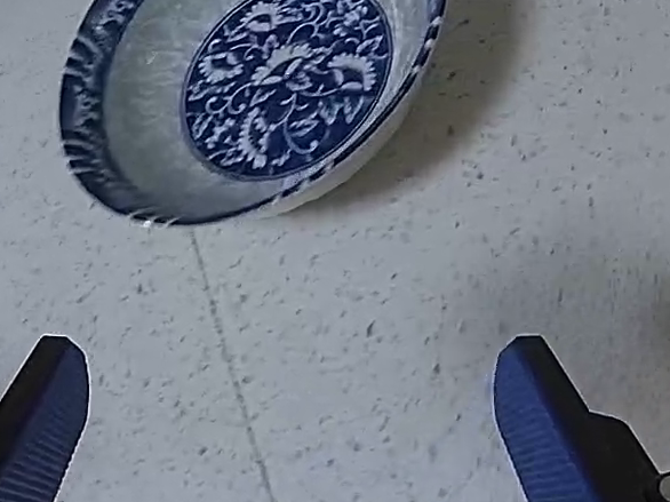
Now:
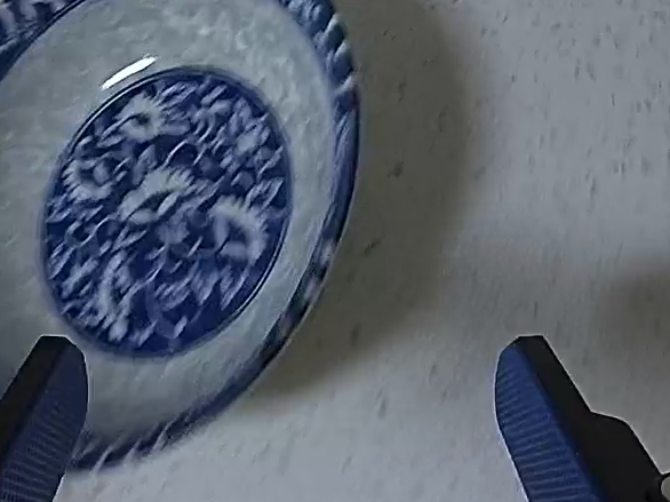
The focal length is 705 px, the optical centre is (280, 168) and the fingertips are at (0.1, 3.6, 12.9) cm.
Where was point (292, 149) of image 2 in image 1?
[387, 13]
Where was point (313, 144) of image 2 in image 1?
[406, 2]
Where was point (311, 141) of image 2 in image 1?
[404, 1]
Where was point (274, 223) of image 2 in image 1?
[381, 62]
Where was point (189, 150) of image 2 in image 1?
[306, 29]
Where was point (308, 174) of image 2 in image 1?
[404, 23]
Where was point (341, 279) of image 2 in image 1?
[434, 94]
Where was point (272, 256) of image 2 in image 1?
[382, 83]
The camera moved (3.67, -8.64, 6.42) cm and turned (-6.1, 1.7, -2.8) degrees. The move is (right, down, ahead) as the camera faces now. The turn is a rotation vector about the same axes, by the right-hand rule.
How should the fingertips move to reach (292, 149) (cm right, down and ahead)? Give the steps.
Same point in image 1: (387, 13)
Lens distortion: small
Without the rotation = (387, 13) rotated by (6.1, -1.7, 2.8) degrees = (378, -62)
Parallax in y = -62 − 149 = -211 px
Pixels from centre = -62 − 168 = -230 px
Depth = (focal length × move down − pixels from centre × move ahead) / parallax = (705 × (-8.64) − (-230) × 6.42) / (-211) = (-6091.2 − (-1476.6)) / (-211) = -4614.6 / (-211) = 21.9 cm
Right of the camera = (x − centre x) × depth / focal length = (292 − 280) × 21.9 / 705 = 0.4 cm
Down from the camera = (y − centre y) × depth / focal length = (149 − 168) × 21.9 / 705 = -0.6 cm
From the fingertips = (right, down, depth) − fingertips = (0.4, -0.6, 21.9) − (0.1, 3.6, 12.9) = (0.3, -4.2, 9.0) cm
Would closing now pinch that exact spot? no
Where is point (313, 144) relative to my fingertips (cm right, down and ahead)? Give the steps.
Same point in image 1: (406, 2)
Lens distortion: small
Without the rotation = (406, 2) rotated by (6.1, -1.7, 2.8) degrees = (398, -72)
Parallax in y = -72 − 144 = -216 px
Pixels from centre = -72 − 168 = -240 px
Depth = (focal length × move down − pixels from centre × move ahead) / parallax = (705 × (-8.64) − (-240) × 6.42) / (-216) = (-6091.2 − (-1540.8)) / (-216) = -4550.4 / (-216) = 21.1 cm
Right of the camera = (x − centre x) × depth / focal length = (313 − 280) × 21.1 / 705 = 1.0 cm
Down from the camera = (y − centre y) × depth / focal length = (144 − 168) × 21.1 / 705 = -0.7 cm
From the fingertips = (right, down, depth) − fingertips = (1.0, -0.7, 21.1) − (0.1, 3.6, 12.9) = (0.9, -4.3, 8.2) cm
Would closing now pinch that exact spot? no
